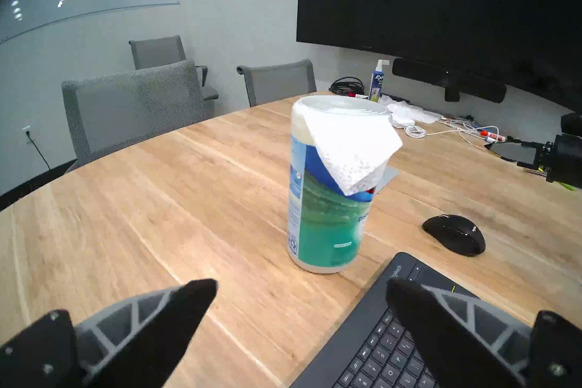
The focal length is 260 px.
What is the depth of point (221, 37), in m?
1.823
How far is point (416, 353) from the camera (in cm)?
25.7
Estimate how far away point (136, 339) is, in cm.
6.2
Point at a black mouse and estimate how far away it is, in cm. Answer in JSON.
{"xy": [455, 231], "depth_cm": 40.1}
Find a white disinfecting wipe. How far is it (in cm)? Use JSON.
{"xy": [356, 140], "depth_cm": 22.1}
